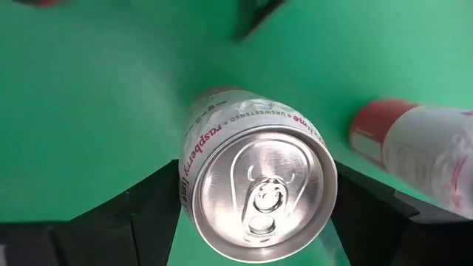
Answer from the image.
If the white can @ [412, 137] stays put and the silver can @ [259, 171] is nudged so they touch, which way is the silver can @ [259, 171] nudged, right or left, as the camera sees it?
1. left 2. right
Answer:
2.
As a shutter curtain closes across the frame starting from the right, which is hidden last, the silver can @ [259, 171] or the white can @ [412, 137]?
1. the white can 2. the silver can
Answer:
2.
